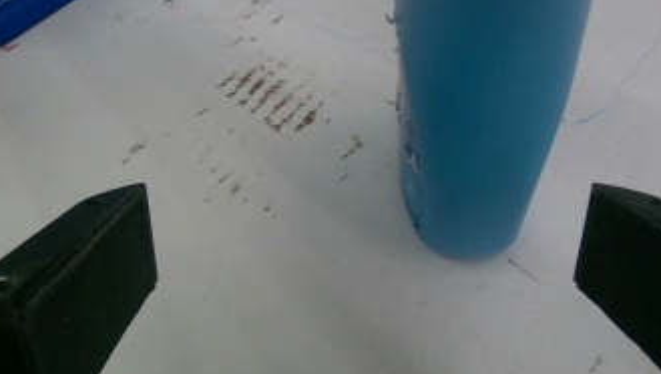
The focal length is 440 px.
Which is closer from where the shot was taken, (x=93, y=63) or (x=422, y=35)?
(x=422, y=35)

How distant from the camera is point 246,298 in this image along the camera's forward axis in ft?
0.639

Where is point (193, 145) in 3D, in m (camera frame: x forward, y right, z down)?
(0.248, -0.078, -0.024)

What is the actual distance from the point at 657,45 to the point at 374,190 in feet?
0.542

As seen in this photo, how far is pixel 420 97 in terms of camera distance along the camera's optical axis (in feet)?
0.407

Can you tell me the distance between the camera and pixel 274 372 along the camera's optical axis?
0.176 m

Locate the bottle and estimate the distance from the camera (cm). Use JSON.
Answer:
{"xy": [489, 83], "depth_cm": 10.9}

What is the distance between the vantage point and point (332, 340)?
17.9 cm

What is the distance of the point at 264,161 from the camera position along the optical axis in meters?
0.232

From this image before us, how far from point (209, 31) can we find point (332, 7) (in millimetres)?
87

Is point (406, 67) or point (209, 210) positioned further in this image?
point (209, 210)

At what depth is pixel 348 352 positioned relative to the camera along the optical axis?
17.5 cm

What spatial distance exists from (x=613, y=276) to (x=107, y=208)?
0.097 meters

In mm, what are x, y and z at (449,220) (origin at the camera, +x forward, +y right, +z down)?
(161, 43, 12)

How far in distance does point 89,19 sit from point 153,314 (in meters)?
0.263

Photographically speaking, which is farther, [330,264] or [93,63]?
[93,63]

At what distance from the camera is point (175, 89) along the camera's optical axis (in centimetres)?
27.6

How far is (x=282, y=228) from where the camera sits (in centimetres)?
21.0
